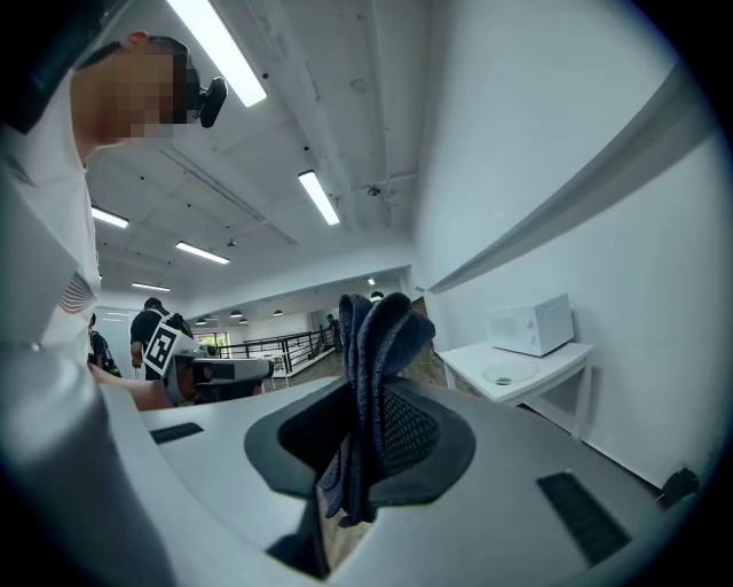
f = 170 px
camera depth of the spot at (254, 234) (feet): 12.0
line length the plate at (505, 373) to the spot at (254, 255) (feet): 18.0
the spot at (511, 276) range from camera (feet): 3.9
